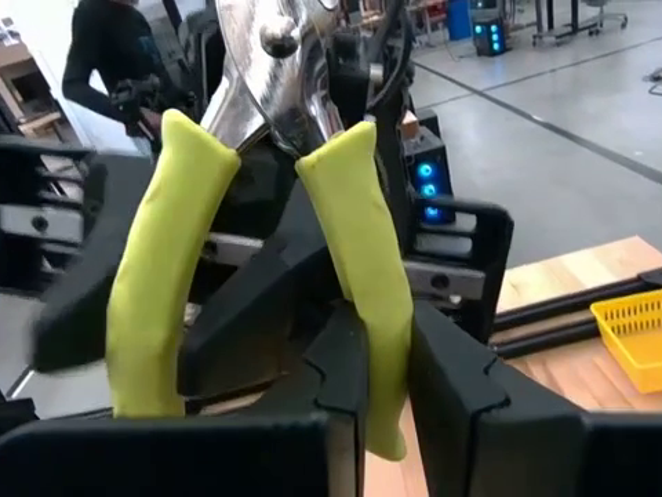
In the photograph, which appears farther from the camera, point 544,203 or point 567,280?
point 544,203

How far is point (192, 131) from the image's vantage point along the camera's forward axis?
0.09m

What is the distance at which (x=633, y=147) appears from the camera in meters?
2.81

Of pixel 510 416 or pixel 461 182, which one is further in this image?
pixel 461 182

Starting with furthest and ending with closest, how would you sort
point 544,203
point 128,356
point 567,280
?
1. point 544,203
2. point 567,280
3. point 128,356

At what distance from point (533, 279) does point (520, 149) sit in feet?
9.51

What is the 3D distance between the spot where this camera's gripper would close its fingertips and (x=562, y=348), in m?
0.56

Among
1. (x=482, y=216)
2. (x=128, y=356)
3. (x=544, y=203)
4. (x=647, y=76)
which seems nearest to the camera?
(x=128, y=356)

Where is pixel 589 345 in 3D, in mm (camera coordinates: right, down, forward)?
(335, 126, 566)

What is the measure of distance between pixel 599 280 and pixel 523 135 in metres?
3.15

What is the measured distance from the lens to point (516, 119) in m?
3.80

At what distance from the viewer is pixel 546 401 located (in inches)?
2.37

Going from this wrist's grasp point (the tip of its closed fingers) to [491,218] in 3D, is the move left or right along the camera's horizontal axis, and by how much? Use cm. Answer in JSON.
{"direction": "right", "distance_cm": 4.4}

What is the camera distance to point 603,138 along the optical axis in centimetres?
303.1

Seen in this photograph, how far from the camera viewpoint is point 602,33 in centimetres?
518.1

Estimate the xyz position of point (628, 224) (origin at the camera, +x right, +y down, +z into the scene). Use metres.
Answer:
(1.479, -0.120, 2.160)

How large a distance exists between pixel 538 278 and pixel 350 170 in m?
0.70

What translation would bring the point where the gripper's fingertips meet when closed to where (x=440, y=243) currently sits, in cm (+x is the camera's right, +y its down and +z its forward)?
(2.6, -2.0, 5.5)

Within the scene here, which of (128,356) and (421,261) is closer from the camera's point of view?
(128,356)

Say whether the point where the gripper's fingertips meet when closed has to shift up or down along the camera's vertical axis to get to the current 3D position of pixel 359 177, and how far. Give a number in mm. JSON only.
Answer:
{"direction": "up", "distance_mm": 32}

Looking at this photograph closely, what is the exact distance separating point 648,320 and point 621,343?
0.04 m

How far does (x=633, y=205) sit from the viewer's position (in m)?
2.28

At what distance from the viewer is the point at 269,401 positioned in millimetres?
62

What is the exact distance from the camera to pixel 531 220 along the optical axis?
243.2cm

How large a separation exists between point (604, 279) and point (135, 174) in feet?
2.29

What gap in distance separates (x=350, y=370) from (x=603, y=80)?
16.117ft

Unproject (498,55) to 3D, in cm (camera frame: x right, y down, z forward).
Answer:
(219.1, -251.2, 572.6)
